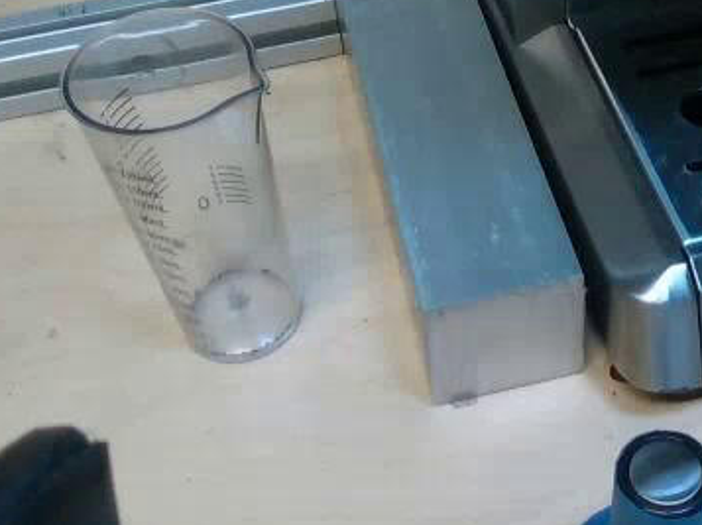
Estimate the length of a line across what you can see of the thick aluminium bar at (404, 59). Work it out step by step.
Real size ≈ 5.1 cm
Opposite edges: (354, 72), (491, 37)
Size in pixels = √((491 − 354)² + (72 − 37)²) = 141 px
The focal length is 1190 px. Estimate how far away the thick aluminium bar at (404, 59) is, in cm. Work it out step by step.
Distance = focal length × real size ÷ size in pixels = 1190 × 5.1 ÷ 141 = 43.0 cm
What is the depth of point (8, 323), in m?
0.418
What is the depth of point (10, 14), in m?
0.534
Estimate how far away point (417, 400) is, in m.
0.390
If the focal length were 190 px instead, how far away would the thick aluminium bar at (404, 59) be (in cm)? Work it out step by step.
Distance = focal length × real size ÷ size in pixels = 190 × 5.1 ÷ 141 = 6.9 cm
